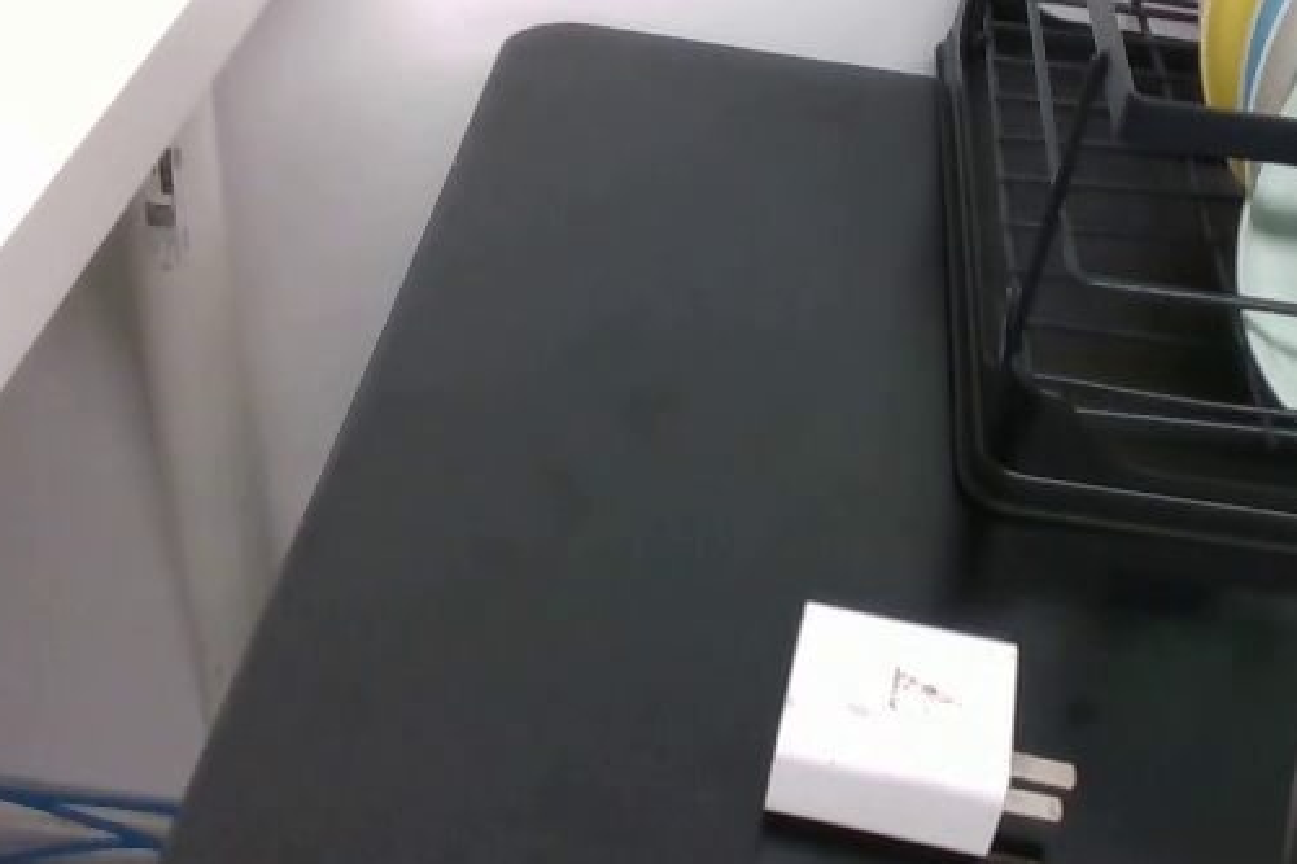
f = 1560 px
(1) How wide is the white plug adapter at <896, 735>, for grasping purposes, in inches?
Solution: 2.0
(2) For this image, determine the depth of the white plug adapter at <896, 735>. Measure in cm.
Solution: 35.6
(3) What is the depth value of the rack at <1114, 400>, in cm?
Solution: 49.5
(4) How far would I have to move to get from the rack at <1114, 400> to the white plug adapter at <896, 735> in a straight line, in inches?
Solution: 7.0
